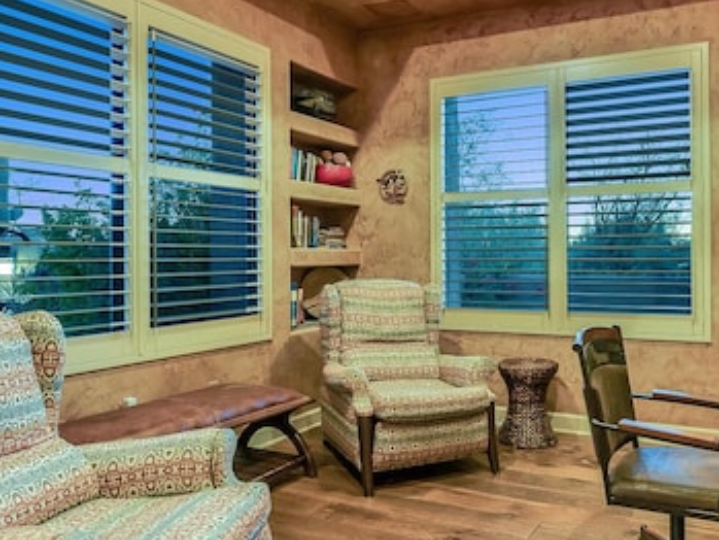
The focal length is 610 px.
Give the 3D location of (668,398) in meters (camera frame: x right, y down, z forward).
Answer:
(1.16, 0.48, 2.14)

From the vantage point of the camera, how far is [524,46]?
4247mm

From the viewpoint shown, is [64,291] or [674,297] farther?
[674,297]

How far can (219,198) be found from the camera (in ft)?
12.7

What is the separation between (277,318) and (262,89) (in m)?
1.49

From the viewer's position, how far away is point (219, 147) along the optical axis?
12.7 feet

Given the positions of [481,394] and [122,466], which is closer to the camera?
[122,466]

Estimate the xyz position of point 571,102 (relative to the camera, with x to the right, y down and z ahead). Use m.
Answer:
(1.48, -1.16, 4.06)

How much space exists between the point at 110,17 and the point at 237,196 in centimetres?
116

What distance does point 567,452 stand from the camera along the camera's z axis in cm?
367

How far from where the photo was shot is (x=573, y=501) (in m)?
2.92

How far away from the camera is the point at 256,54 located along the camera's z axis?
4073 mm

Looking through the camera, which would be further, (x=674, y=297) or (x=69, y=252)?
(x=674, y=297)

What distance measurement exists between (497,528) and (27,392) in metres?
1.90

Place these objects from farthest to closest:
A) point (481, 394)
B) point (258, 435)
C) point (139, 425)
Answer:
point (258, 435) → point (481, 394) → point (139, 425)

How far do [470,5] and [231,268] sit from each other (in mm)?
2470

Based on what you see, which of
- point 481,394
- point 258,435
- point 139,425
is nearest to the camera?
point 139,425

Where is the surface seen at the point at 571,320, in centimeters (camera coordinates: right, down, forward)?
(147, 35, 406)

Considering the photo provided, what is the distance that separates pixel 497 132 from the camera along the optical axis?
4.38 metres

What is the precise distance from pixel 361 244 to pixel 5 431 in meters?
3.25

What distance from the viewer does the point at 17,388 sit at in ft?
6.72

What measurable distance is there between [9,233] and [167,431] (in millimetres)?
1081

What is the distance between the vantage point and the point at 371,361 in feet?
12.3
